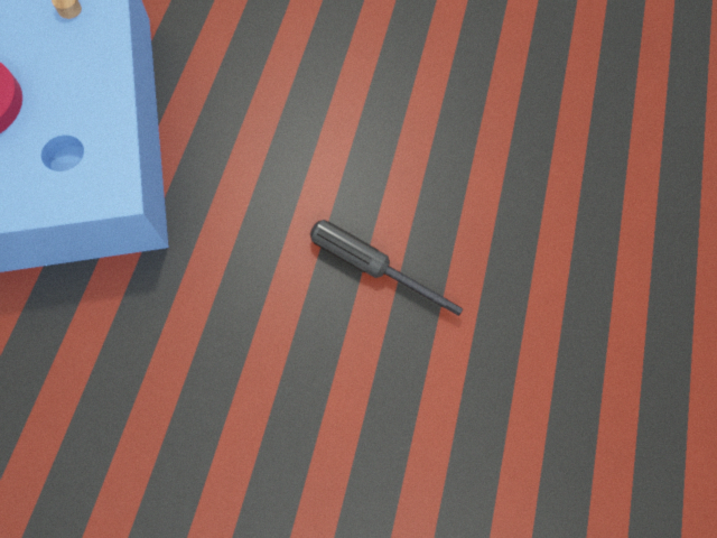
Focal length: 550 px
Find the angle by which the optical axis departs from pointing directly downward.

19°

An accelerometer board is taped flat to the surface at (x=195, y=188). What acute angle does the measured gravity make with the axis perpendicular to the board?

0°

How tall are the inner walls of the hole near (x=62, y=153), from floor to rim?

1.2 centimeters

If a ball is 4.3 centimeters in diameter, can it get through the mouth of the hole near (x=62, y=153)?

No

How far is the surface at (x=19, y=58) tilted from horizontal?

0°

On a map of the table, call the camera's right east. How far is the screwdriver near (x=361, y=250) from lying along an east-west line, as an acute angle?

30°

